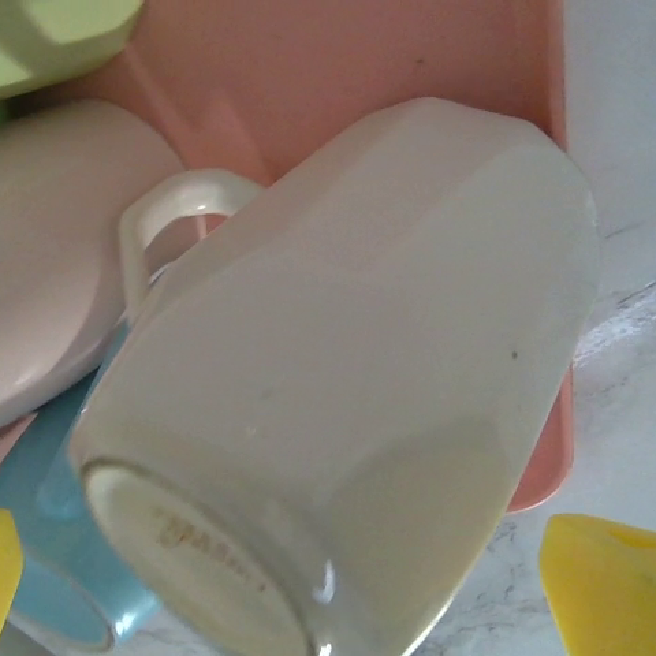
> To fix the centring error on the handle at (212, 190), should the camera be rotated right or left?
Left
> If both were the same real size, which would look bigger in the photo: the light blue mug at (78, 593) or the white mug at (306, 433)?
The white mug
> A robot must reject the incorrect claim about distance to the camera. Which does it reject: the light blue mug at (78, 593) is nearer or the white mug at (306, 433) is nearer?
The light blue mug is nearer
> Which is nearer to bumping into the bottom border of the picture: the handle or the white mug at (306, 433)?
The white mug
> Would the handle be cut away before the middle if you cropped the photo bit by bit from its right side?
No
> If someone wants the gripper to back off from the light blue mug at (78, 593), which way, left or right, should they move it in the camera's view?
Right
